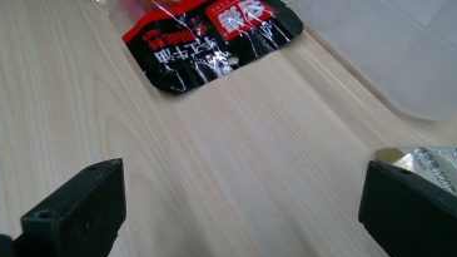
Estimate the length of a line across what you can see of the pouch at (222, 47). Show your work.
Actual size ≈ 10.8 cm
Endpoints: (127, 47), (282, 47)
Size in pixels = 282 - 127 = 155 px
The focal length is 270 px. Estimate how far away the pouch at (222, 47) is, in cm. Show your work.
Depth = focal length × actual size / size in pixels = 270 × 10.8 / 155 = 18.8 cm
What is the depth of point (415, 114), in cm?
15.1
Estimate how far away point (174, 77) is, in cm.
17.4
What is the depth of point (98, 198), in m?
0.07
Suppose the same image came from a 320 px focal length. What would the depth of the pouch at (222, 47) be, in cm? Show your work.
Depth = focal length × actual size / size in pixels = 320 × 10.8 / 155 = 22.3 cm
